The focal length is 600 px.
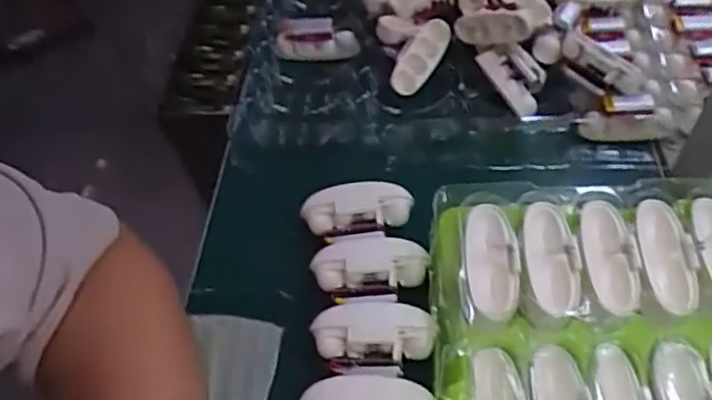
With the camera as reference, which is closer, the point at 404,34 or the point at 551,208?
the point at 551,208

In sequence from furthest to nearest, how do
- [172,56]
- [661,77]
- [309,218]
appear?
[172,56]
[661,77]
[309,218]

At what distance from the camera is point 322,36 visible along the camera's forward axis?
466 mm

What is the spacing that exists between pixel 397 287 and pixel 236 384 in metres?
0.098

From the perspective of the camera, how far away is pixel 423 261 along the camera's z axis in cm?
33.1

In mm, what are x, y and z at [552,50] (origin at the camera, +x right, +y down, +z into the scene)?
(139, -106, 410)

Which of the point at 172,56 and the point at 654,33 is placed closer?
the point at 654,33

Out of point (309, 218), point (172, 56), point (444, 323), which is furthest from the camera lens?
point (172, 56)

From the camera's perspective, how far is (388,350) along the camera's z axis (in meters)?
0.303

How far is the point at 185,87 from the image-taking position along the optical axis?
1306mm

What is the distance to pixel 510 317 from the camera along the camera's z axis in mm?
286

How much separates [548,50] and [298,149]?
18.9 cm

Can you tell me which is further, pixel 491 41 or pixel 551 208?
pixel 491 41

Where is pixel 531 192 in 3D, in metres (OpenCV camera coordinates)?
(0.097, -0.004, 0.318)

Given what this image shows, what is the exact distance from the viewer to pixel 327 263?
0.337 metres

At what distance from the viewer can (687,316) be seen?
28.0 cm

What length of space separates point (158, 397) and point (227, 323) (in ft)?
0.203

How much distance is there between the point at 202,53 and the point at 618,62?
1139mm

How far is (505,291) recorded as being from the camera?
0.971 ft

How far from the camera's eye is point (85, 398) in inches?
11.08

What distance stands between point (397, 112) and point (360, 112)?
2.7 centimetres

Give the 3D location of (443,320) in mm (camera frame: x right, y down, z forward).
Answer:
(45, 62, 303)

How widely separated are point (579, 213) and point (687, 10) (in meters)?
0.252
